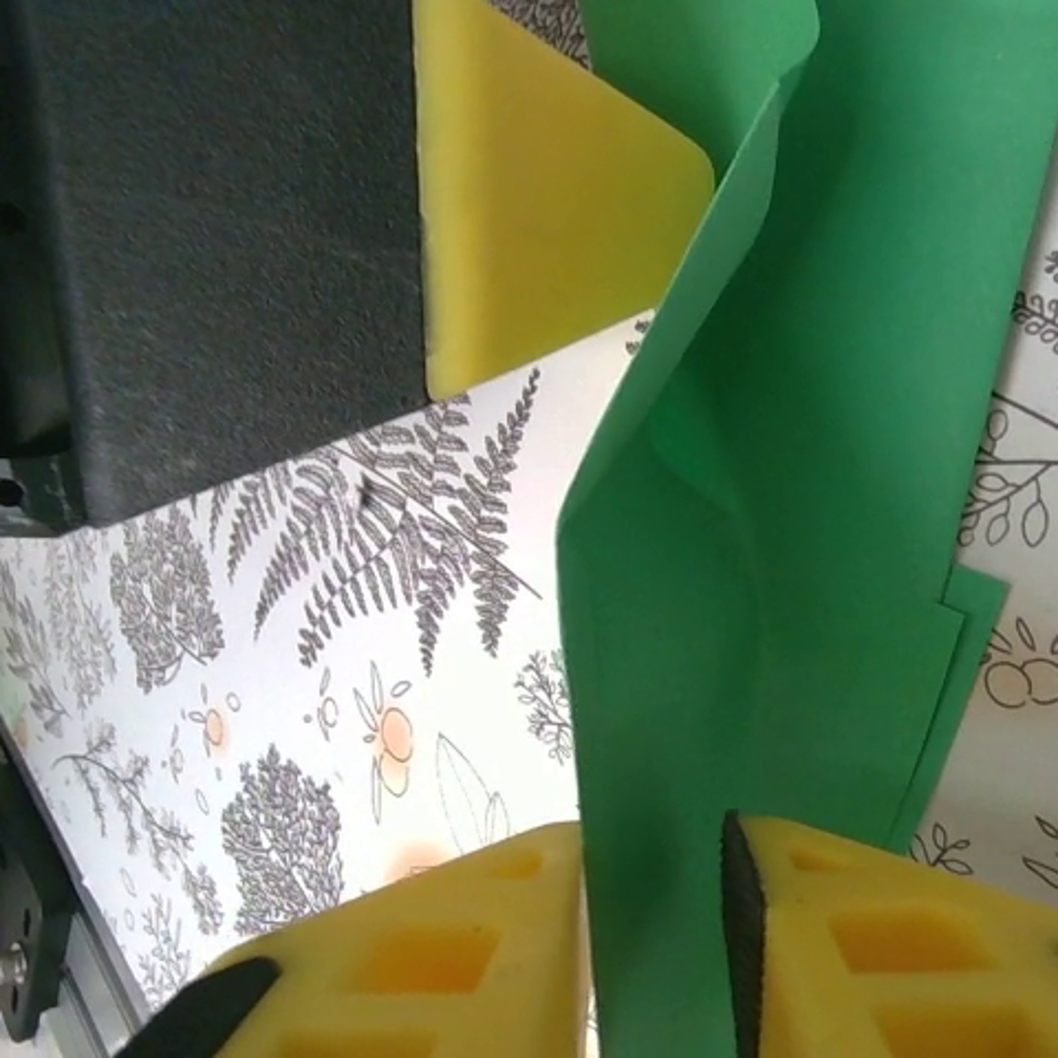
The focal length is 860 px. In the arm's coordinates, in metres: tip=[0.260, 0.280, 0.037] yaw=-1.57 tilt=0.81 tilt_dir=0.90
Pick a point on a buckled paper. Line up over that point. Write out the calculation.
Buckled paper: pixel (825, 441)
Spot straight below the gripper: (672, 853)
Offset right in the picture ≈ 0.008 m
Offset up in the picture ≈ 0.047 m
Picture right, in the arm's axes = (cos(yaw), sin(yaw)) = (cos(-1.57), sin(-1.57)) = (0.001, -1.000)
Picture up, in the arm's axes = (-sin(yaw), cos(yaw)) = (1.000, 0.001)
Move = offset right * picture right + offset up * picture up = 0.008 * (0.001, -1.000) + 0.047 * (1.000, 0.001) = (0.047, -0.008) m
Target = tip + move = (0.260, 0.280) + (0.047, -0.008) = (0.307, 0.272) m
Length of the move = sqrt(0.047^2 + (-0.008)^2) = 0.048 m
Lined up to begin with (within 0.02 m)? 0.048 >= 0.02, so no
